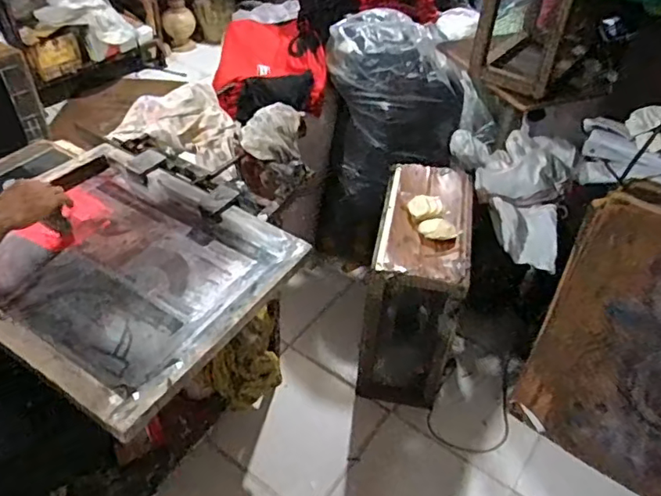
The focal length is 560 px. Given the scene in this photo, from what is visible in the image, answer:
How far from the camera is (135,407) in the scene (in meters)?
0.82

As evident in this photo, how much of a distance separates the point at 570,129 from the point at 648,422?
3.295ft

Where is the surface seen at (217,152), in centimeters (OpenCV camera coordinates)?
(-28.4, -24.0, 141.1)

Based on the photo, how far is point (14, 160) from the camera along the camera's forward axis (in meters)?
1.31

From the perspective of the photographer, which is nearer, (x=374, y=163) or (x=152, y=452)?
(x=152, y=452)

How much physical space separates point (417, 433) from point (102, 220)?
1.07m

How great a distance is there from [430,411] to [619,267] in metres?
0.69

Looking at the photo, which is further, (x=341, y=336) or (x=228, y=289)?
(x=341, y=336)

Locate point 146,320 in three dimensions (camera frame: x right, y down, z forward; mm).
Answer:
(-318, 125, 977)

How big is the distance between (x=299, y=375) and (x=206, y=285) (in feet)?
2.86

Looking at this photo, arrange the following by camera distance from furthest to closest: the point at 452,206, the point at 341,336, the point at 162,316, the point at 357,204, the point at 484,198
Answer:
1. the point at 341,336
2. the point at 357,204
3. the point at 484,198
4. the point at 452,206
5. the point at 162,316

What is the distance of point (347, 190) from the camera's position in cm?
200.9

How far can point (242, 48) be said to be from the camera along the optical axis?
205.6cm

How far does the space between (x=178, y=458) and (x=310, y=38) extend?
1.42 m

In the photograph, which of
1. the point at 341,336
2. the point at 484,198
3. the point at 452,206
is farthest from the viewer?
the point at 341,336

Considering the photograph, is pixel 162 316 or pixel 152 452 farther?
pixel 152 452

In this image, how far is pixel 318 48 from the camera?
194.9 centimetres

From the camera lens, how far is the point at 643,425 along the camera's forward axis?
1.47 metres

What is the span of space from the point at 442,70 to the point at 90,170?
1.17 metres

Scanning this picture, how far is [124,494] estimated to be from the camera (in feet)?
4.48

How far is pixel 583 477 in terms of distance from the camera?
1660mm

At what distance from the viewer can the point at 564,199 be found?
5.695 ft

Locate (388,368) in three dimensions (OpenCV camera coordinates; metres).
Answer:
(0.177, 0.365, 1.702)
